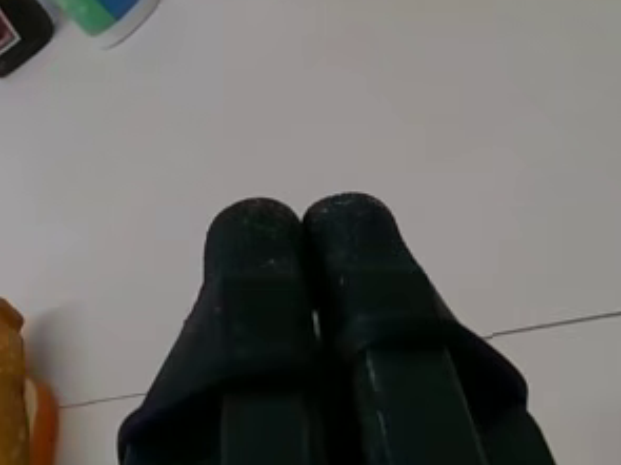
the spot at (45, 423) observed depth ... 33.7 cm
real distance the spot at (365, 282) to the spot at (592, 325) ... 17.3 cm
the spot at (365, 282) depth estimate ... 8.1 cm
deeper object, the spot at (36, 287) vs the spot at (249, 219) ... The spot at (36, 287)
